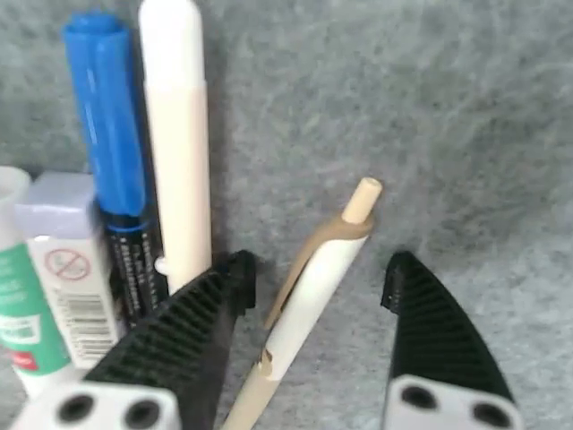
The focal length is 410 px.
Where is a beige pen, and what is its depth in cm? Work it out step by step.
Position in the image: (313, 286)
Endpoints: (280, 293), (319, 317)
Size in pixels = √((319 − 280)² + (317 − 293)²) = 46 px
True size ≈ 1.3 cm
Distance from the camera = focal length × true size / size in pixels = 410 × 1.3 / 46 = 11.6 cm
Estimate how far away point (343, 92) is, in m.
0.084
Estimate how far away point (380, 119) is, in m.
0.087
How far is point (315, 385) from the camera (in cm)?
14.7
